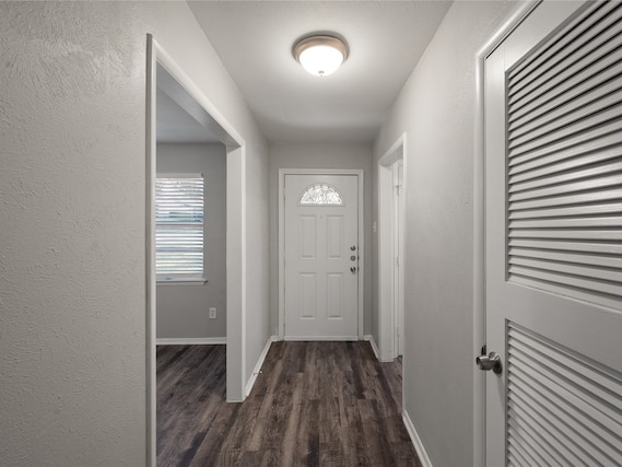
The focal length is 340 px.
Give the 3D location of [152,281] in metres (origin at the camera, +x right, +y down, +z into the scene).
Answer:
(-0.57, 0.17, 1.21)

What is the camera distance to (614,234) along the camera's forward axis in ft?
2.31

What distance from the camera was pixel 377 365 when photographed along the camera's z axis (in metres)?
3.33

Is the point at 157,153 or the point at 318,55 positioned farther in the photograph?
the point at 157,153

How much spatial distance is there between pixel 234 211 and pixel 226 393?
1418mm

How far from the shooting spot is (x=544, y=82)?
2.99ft

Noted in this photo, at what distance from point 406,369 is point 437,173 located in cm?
142

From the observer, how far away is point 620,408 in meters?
0.70

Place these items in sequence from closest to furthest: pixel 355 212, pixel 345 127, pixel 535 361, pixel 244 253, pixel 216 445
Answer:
pixel 535 361 → pixel 216 445 → pixel 244 253 → pixel 345 127 → pixel 355 212

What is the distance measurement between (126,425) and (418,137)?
6.68 ft

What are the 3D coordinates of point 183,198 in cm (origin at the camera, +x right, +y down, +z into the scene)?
(-154, -42, 405)

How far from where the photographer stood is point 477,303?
1.27 meters

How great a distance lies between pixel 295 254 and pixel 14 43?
3.47 meters

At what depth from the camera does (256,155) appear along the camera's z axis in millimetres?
3244

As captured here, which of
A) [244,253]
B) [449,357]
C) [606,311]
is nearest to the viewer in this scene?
[606,311]

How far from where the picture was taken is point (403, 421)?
2328 mm

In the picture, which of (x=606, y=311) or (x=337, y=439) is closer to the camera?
(x=606, y=311)

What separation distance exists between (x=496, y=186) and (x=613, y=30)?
20.2 inches

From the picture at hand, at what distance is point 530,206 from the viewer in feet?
3.17

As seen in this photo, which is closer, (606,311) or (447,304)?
(606,311)

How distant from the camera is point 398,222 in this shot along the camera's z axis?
11.7ft

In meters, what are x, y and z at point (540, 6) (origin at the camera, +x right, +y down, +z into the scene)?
(0.61, -0.61, 0.91)

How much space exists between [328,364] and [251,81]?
2.61 meters
